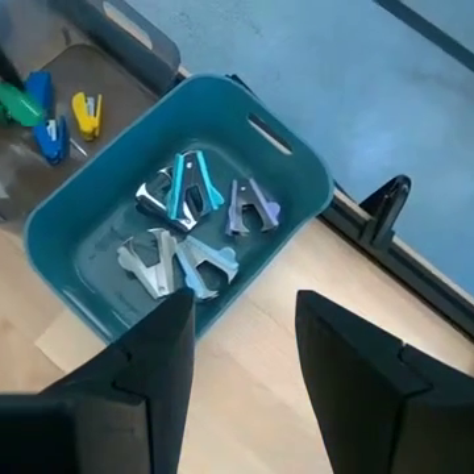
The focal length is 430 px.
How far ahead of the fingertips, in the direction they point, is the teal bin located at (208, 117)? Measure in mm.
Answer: 280 millimetres
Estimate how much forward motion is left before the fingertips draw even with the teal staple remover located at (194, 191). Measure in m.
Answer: 0.262 metres
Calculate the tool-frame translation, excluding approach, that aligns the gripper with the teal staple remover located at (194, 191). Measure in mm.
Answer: left by 23 millimetres, down by 38 millimetres
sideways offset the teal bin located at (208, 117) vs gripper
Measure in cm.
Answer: left by 1.1 centimetres
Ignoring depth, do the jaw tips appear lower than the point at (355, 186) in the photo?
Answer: yes
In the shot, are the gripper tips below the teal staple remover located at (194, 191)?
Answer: yes
